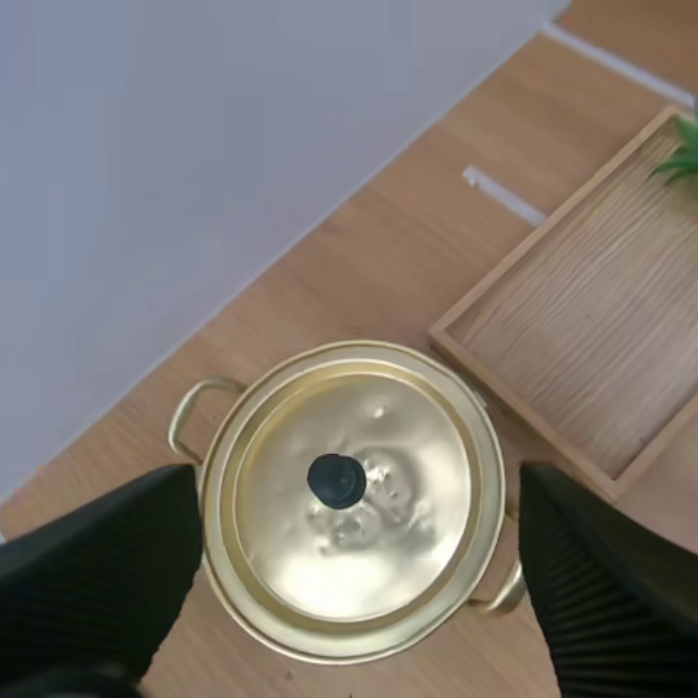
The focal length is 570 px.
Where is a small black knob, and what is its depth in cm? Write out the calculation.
Location: (336, 476)
Edges: (307, 481), (365, 481)
Size in the image = 365 - 307 = 58 px
Physical size ≈ 3.1 cm
Distance = focal length · physical size / size in the image = 570 · 3.1 / 58 = 30.5 cm
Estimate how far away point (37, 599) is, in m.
0.072
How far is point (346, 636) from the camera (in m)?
0.277
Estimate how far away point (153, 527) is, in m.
0.100
